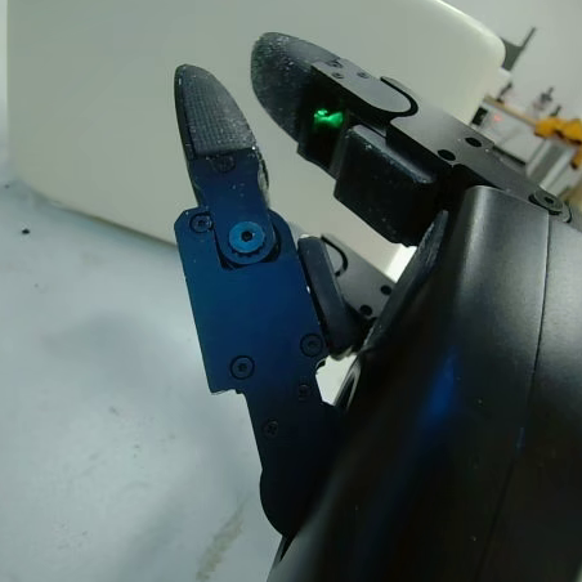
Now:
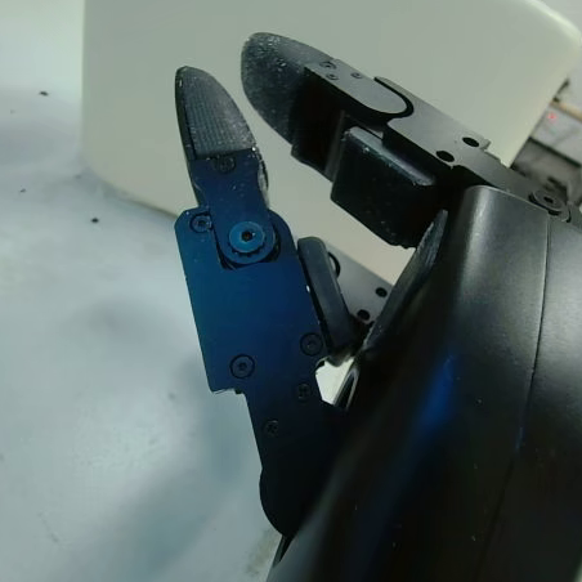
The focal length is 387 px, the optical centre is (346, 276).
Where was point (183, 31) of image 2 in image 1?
[113, 36]
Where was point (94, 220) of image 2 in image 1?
[25, 232]
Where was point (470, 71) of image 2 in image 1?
[401, 79]
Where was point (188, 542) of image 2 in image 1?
[135, 554]
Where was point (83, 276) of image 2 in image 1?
[13, 291]
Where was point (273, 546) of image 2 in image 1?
[223, 550]
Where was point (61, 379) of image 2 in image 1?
out of view
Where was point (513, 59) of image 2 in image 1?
[440, 68]
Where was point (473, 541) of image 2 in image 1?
on the gripper
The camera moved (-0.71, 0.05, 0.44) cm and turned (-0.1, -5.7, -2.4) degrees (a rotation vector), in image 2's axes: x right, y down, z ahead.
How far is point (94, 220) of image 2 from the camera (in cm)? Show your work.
In image 1: (25, 232)
Lens distortion: small
With the camera's turn undone = (25, 232) rotated by (0.1, 5.7, 2.4) degrees = (87, 223)
Disparity in x = 87 − 94 = -7 px, too small to triangulate
Depth ≈ 19.0 cm
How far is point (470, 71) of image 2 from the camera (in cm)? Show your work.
In image 1: (401, 79)
Lens distortion: small
With the camera's turn undone = (401, 79) rotated by (0.1, 5.7, 2.4) degrees = (450, 77)
Disparity in x = 450 − 470 = -20 px
Pixels from centre = 450 − 346 = 104 px
Depth = (focal length × move right − pixels from centre × move ahead) ÷ disparity = (387 × (-0.71) − 104 × 0.44) ÷ (-20) = (-274.77 − 45.76) ÷ (-20) = -320.53 ÷ (-20) = 16.0 cm
